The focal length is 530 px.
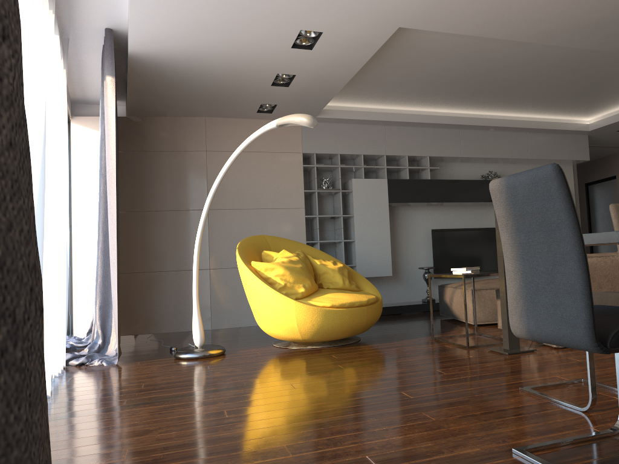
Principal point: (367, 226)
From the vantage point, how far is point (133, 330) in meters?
5.98

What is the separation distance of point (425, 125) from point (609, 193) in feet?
16.4

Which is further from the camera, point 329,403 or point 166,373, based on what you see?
point 166,373

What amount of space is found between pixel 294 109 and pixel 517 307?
4841 millimetres

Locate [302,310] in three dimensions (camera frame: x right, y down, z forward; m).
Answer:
(-0.51, 0.65, 4.12)

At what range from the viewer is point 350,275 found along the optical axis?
541 centimetres

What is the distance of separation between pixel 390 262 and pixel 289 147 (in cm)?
197

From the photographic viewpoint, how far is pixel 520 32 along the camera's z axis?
4.34m

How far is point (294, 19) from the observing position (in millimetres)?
3905

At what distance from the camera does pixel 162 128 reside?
20.3 ft

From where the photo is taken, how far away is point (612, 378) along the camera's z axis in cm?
289

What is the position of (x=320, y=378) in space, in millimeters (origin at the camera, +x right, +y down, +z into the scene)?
(-290, 927, 3245)

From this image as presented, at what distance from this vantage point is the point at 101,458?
6.62ft

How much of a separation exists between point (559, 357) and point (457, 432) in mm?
1688

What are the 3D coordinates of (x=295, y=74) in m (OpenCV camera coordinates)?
(-0.69, -1.44, 5.03)

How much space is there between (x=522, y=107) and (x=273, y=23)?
431 centimetres

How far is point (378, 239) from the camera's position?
6931mm

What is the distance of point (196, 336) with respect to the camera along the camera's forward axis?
432 cm

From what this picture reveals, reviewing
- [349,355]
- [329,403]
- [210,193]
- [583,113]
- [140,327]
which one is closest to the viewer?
[329,403]

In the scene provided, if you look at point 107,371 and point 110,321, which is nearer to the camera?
point 107,371

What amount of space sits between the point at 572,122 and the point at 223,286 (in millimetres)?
5629

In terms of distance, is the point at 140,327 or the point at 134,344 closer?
the point at 134,344

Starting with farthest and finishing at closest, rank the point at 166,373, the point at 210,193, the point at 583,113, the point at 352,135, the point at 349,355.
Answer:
the point at 583,113
the point at 352,135
the point at 210,193
the point at 349,355
the point at 166,373
